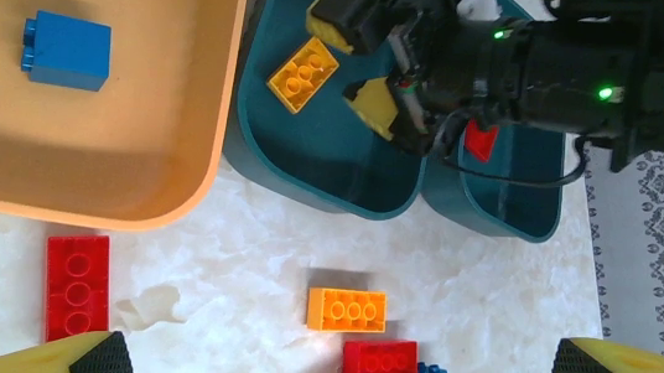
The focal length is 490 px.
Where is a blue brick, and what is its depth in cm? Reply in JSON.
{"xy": [68, 50], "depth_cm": 27.3}
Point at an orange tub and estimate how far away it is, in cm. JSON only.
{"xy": [185, 41], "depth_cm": 34.8}
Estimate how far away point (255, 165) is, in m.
0.32
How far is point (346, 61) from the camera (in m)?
0.44
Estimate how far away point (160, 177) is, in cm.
32.3
